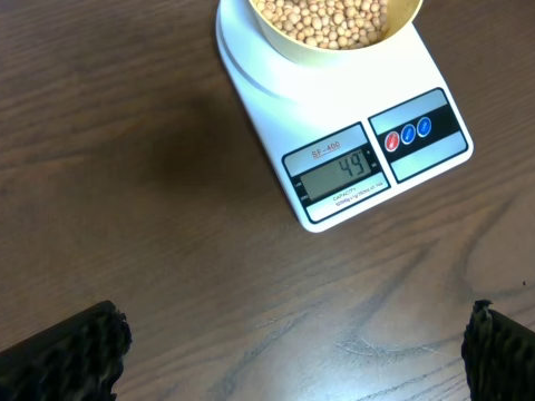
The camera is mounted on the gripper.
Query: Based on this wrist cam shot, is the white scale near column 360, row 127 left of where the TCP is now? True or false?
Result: False
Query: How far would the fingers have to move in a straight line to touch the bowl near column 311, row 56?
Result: 18.0 centimetres
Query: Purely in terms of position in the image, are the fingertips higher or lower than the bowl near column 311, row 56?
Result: Lower
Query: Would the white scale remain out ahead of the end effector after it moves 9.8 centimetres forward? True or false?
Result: True
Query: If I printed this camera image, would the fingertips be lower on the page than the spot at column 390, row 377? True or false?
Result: False
